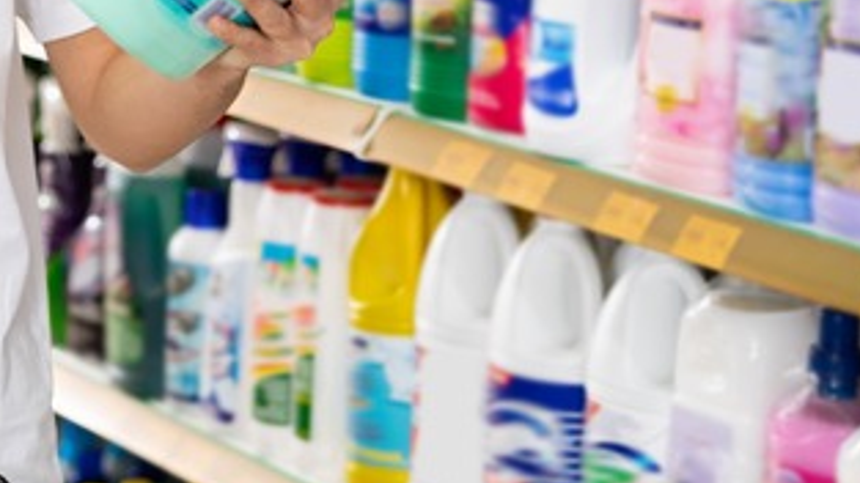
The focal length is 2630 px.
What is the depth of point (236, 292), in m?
2.803
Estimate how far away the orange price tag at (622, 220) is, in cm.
213.5
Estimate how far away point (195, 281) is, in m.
2.883
